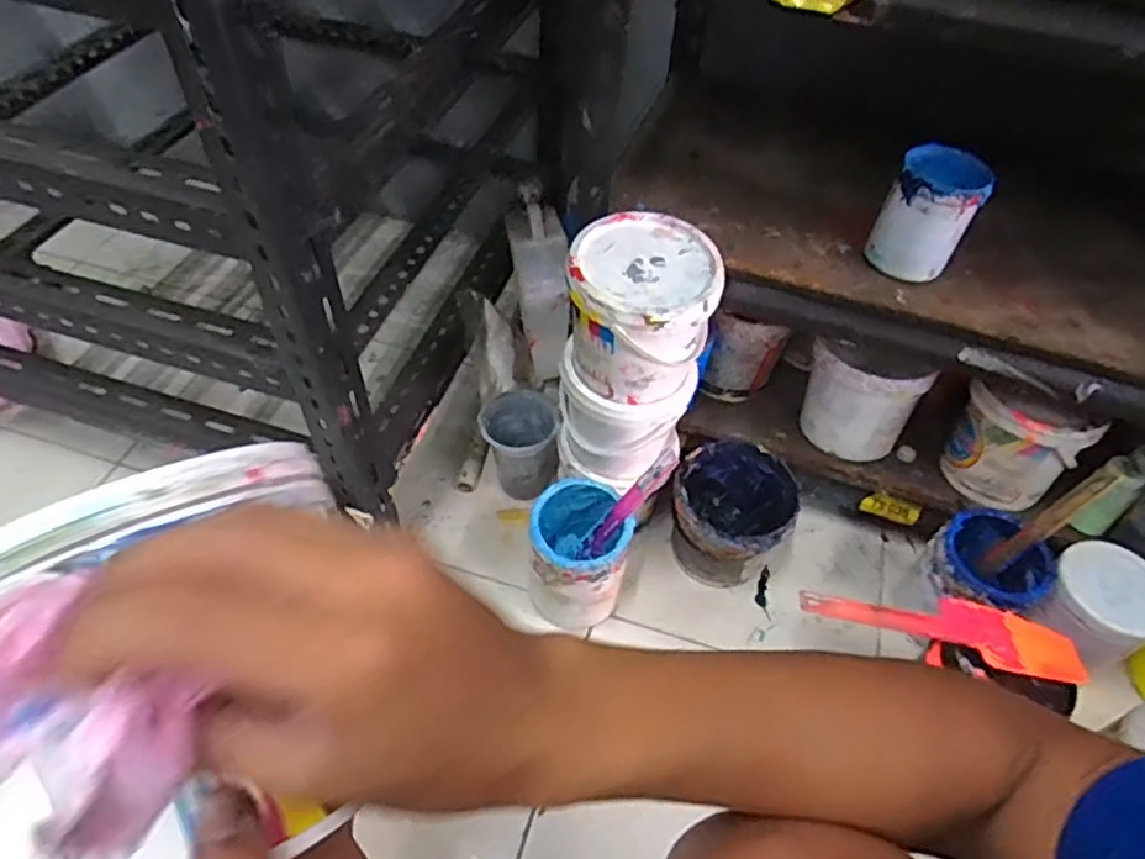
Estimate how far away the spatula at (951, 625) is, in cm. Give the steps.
Opposite edges: (802, 591), (1089, 679)
Real span: about 26.2 cm
Apparent span = sqrt((1089 - 802)^2 + (679 - 591)^2) = 300 px
Focal length: about 740 px
Depth = focal length * real span / apparent span = 740 * 26.2 / 300 = 64.6 cm
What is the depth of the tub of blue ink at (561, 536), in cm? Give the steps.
Opposite edges: (577, 477), (577, 632)
Real span: about 16.0 cm
Apparent span = 632 - 477 = 155 px
Depth = focal length * real span / apparent span = 740 * 16.0 / 155 = 76.4 cm
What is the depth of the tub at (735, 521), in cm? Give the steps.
Opposite edges: (732, 438), (732, 586)
Real span: about 16.4 cm
Apparent span = 586 - 438 = 148 px
Depth = focal length * real span / apparent span = 740 * 16.4 / 148 = 82.0 cm
